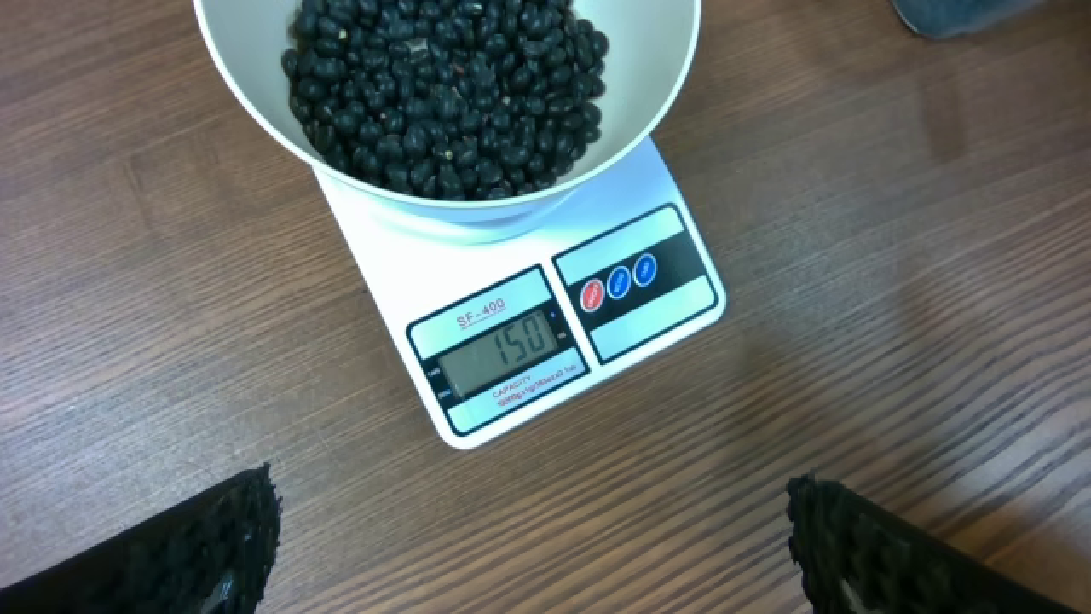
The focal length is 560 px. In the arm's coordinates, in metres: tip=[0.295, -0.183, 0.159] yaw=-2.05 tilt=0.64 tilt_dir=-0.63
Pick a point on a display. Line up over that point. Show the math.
Display: pixel (520, 341)
Going straight down, the gripper lands at: (504, 440)
Gap right in the image ≈ 0.006 m
Gap up in the image ≈ 0.046 m
Image right, in the arm's axes = (cos(yaw), sin(yaw)) = (cos(-2.05), sin(-2.05)) = (-0.461, -0.887)
Image up, in the arm's axes = (-sin(yaw), cos(yaw)) = (0.887, -0.461)
Move = gap right × image right + gap up × image up = 0.006 × (-0.461, -0.887) + 0.046 × (0.887, -0.461) = (0.038, -0.027) m
Target = tip + move = (0.295, -0.183) + (0.038, -0.027) = (0.333, -0.210) m
Distance to move = √(0.038² + (-0.027)²) = 0.047 m
Lined up already (within 0.02 m)? 0.047 ≥ 0.02, so no
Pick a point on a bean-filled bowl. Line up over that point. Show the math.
Bean-filled bowl: pixel (461, 103)
Going straight down, the gripper lands at: (504, 440)
Gap right in the image ≈ -0.024 m
Gap up in the image ≈ 0.142 m
Image right, in the arm's axes = (cos(yaw), sin(yaw)) = (cos(-2.05), sin(-2.05)) = (-0.461, -0.887)
Image up, in the arm's axes = (-sin(yaw), cos(yaw)) = (0.887, -0.461)
Move = gap right × image right + gap up × image up = -0.024 × (-0.461, -0.887) + 0.142 × (0.887, -0.461) = (0.137, -0.044) m
Target = tip + move = (0.295, -0.183) + (0.137, -0.044) = (0.432, -0.227) m
Distance to move = √(0.137² + (-0.044)²) = 0.144 m
Lined up already (within 0.02 m)? 0.144 ≥ 0.02, so no
